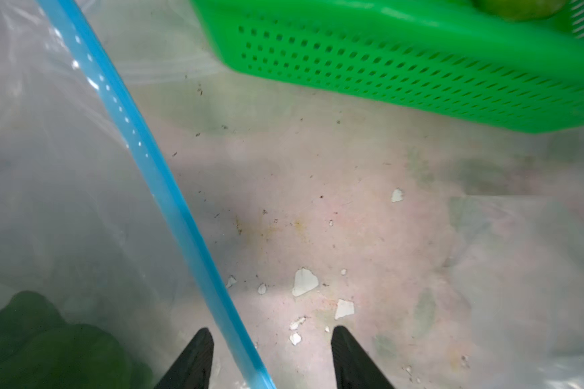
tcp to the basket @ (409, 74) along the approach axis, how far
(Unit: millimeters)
I'd say 92 mm.
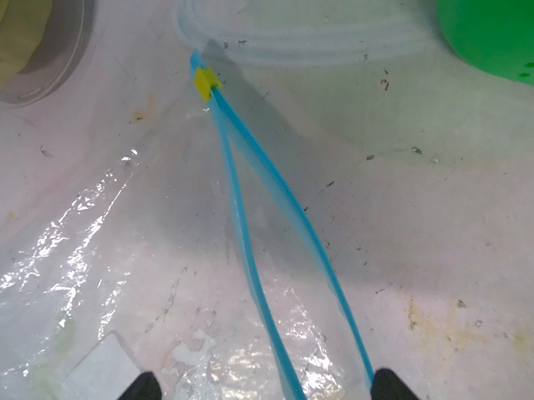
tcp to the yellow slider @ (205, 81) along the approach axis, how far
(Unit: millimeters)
I'd say 105 mm.
